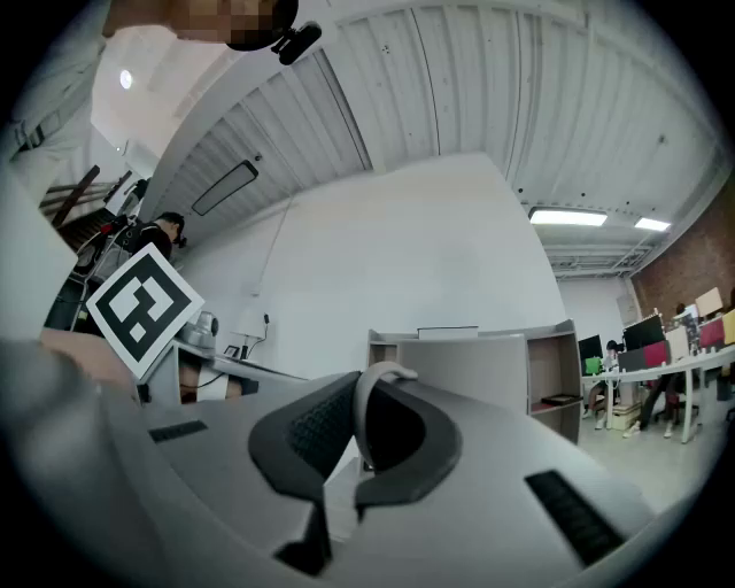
Need the closer of the handle seen at 370,379 and point 324,364 to the camera.
[A] point 324,364
[B] the handle seen at 370,379
[B]
Let me check the distance from point 210,269 to the handle seen at 370,379.
[A] 276 cm
[B] 134 cm
[A]
How far does point 263,213 lie from the point of view of this shot?
[A] 266 cm
[B] 189 cm
[C] 134 cm
[D] 374 cm
[B]
Estimate depth: point 210,269.
[A] 187 cm
[B] 90 cm
[C] 389 cm
[A]
Could you estimate how far point 362,159 is from the camera?
[A] 23 cm
[B] 146 cm
[C] 43 cm
[D] 79 cm
[B]
How far away does point 279,178 sit from the point where this was shot?
[A] 456 cm
[B] 163 cm
[C] 272 cm
[B]
